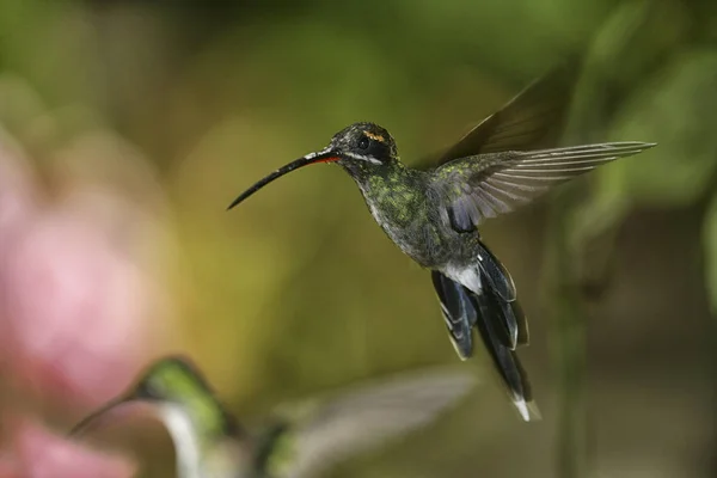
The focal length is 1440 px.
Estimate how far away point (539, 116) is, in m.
0.459
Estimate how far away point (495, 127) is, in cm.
45.1
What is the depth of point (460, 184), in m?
0.454
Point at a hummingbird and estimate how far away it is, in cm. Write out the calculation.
Pixel: (465, 202)
Endpoints: (458, 353), (483, 120)
Apparent span = √((483 − 458)² + (353 − 120)²) = 234 px
Actual span ≈ 7.3 cm
Depth = focal length × actual span / apparent span = 1440 × 7.3 / 234 = 44.9 cm
